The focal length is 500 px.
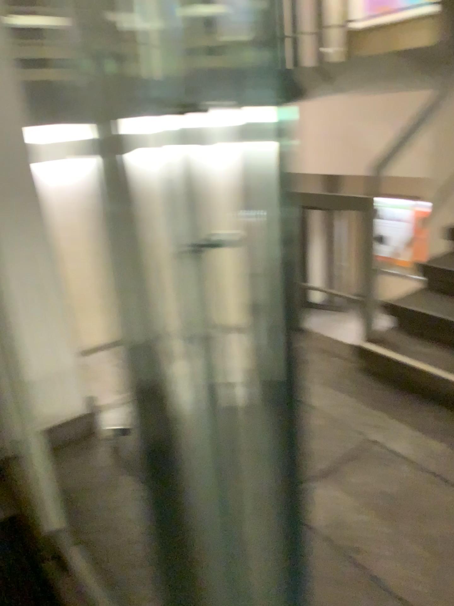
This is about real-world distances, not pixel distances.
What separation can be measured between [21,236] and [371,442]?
1782 millimetres

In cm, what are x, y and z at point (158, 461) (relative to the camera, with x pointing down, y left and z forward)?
(75, 31, 227)

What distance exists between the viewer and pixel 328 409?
249cm

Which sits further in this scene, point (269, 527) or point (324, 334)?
point (324, 334)

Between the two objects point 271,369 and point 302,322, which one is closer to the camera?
point 271,369

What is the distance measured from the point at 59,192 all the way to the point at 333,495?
5.74 feet

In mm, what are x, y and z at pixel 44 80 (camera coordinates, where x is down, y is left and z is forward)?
(-911, 764, 2102)

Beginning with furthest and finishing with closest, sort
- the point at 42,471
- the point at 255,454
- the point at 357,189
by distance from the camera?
the point at 357,189 > the point at 255,454 > the point at 42,471

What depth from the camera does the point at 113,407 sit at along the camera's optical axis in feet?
8.78

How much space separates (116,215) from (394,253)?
1447mm

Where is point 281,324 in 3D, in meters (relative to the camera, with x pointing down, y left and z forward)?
(0.17, -0.33, 3.01)

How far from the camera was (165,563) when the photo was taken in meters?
1.75

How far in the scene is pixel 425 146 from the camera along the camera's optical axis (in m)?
2.55

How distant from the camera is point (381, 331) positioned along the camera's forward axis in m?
2.78

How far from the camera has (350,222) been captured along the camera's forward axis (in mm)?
2807

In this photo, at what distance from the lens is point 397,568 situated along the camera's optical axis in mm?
1602

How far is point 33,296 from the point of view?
7.48ft

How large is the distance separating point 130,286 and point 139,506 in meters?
1.09

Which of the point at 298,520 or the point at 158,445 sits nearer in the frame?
the point at 298,520

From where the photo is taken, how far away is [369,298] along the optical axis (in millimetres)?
2736

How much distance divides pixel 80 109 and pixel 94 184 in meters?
0.34

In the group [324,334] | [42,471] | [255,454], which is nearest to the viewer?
[42,471]

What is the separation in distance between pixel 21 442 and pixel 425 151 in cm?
234
